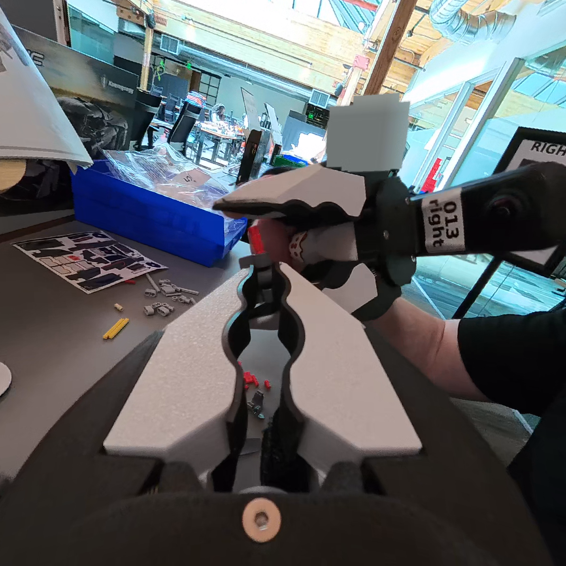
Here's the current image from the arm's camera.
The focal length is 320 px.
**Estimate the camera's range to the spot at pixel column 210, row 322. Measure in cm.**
9.5

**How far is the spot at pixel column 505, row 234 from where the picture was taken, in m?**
0.189

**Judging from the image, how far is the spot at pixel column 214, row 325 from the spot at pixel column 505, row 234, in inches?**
7.0

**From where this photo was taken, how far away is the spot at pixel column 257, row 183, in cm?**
14.7

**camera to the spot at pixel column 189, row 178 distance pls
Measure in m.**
0.658

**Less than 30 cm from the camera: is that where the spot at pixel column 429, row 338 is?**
nope

